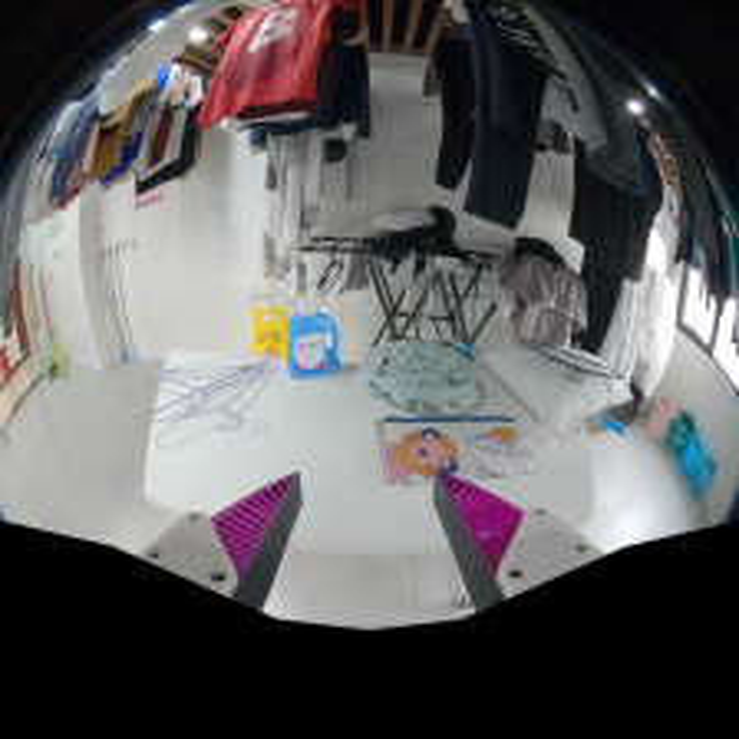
is the camera less than 3000 mm away from the surface at <209, 179>
(yes/no)
Answer:
Yes
Q: distance between the small printed towel seen at <450, 450> and the blue printed packet seen at <305, 338>, in mm? Reply in plain English.
Answer:
roughly 470 mm
How far back from the lens is the surface at <268, 156>, in mm? Reply in plain English.
Answer:
Close to 913 mm.
Is the blue printed packet seen at <305, 338> more in the foreground than the surface at <394, 239>? (yes/no)
Answer:
Yes
Give me the depth of the small printed towel seen at <450, 450>. Use mm. Reply in plain English.
Answer:
The depth is 583 mm.
For the surface at <443, 394> and the surface at <483, 463>, whose distance to the camera is larger? Reply in plain English.
Answer:
It's the surface at <443, 394>.
